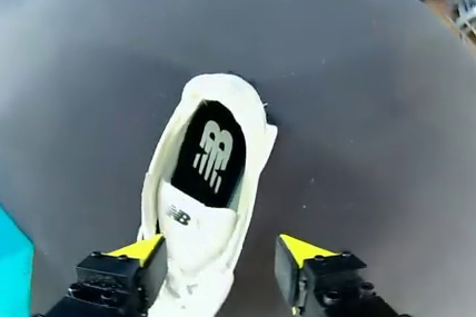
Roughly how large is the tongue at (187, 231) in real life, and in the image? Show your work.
Physical size ≈ 4.8 cm
Opposite edges: (158, 219), (224, 248)
Size in pixels = sqrt((224 - 158)^2 + (248 - 219)^2) = 72 px
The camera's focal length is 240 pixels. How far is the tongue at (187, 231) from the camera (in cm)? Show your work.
Depth = focal length * physical size / size in pixels = 240 * 4.8 / 72 = 16.0 cm
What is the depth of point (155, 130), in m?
0.255
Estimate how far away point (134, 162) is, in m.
0.255
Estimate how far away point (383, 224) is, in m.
0.226
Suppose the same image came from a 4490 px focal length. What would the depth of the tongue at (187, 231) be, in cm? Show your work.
Depth = focal length * physical size / size in pixels = 4490 * 4.8 / 72 = 299.3 cm
